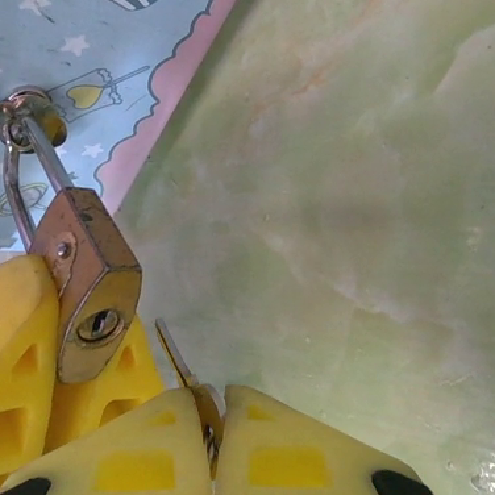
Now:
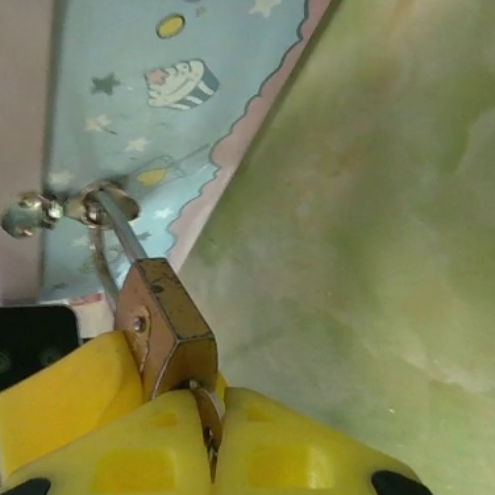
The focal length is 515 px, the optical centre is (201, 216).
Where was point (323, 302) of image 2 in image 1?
[258, 226]
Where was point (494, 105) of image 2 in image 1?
[490, 25]
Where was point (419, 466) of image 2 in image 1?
[323, 396]
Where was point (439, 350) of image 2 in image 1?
[371, 279]
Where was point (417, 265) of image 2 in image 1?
[369, 190]
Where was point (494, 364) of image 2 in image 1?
[426, 293]
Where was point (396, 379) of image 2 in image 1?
[320, 308]
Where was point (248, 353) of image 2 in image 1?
[164, 279]
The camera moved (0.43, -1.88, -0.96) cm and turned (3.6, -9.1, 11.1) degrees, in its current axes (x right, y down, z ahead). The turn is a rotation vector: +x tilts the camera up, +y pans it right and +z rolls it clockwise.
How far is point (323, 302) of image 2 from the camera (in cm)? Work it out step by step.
Same point in image 1: (258, 226)
Lens distortion: small
Without the rotation = (258, 226) rotated by (-3.6, 9.1, -11.1) degrees = (347, 239)
Parallax in y = 239 - 302 = -63 px
Pixels from centre = 239 - 216 = 23 px
Depth = (focal length · move down - pixels from centre · move ahead) / parallax = (515 · (-1.88) - 23 · (-0.96)) / (-63) = (-968.2 - (-22.08)) / (-63) = -946.12 / (-63) = 15.0 cm
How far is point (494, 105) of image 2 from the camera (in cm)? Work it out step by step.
Same point in image 1: (490, 25)
Lens distortion: small
Without the rotation = (490, 25) rotated by (-3.6, 9.1, -11.1) degrees = (554, -20)
Parallax in y = -20 - 105 = -125 px
Pixels from centre = -20 - 216 = -236 px
Depth = (focal length · move down - pixels from centre · move ahead) / parallax = (515 · (-1.88) - (-236) · (-0.96)) / (-125) = (-968.2 - 226.56) / (-125) = -1194.76 / (-125) = 9.6 cm
